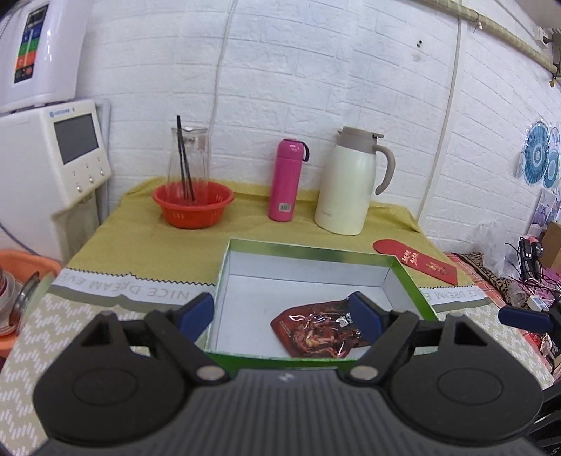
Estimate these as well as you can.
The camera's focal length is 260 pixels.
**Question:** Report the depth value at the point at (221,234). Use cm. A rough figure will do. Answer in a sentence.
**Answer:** The range from the camera to the point at (221,234) is 53 cm.

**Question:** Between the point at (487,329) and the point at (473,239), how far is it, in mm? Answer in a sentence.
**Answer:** Measured in 3D, the distance from the point at (473,239) to the point at (487,329) is 688 mm.

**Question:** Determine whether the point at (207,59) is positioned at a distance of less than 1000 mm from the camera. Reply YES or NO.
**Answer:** YES

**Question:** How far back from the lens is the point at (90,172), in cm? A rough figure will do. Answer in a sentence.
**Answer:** In camera coordinates, the point at (90,172) has a depth of 46 cm.

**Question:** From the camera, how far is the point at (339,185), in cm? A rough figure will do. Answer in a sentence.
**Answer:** The distance between the lens and the point at (339,185) is 60 cm.

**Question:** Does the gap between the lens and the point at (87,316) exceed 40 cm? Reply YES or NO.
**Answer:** NO

